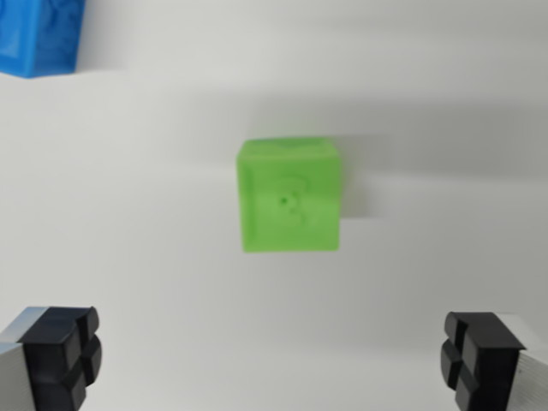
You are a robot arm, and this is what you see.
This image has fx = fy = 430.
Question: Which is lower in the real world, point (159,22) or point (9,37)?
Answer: point (159,22)

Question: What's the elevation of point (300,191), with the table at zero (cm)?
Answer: 5.0cm

